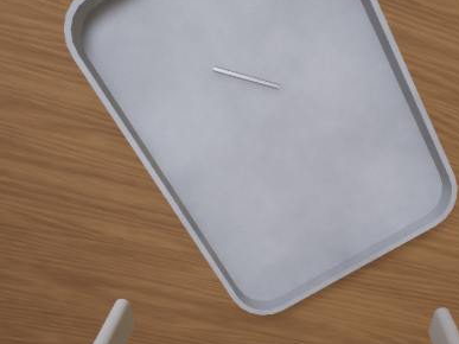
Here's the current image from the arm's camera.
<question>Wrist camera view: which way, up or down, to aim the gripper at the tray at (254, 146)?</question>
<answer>up</answer>
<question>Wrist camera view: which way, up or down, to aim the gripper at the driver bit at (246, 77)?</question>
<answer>up</answer>
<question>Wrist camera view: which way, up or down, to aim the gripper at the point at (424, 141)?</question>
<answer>up</answer>
